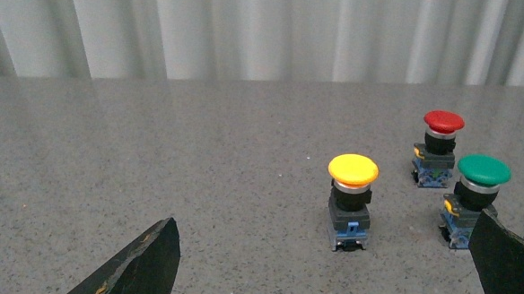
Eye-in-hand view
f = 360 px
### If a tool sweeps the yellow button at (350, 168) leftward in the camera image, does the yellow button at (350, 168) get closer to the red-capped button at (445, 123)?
No

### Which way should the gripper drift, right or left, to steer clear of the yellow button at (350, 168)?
Left

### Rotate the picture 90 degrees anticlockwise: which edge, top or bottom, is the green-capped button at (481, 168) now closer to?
Top

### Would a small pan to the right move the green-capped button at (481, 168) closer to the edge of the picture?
No

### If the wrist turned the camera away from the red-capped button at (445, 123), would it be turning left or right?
Left

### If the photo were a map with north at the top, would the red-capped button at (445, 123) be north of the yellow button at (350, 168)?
Yes

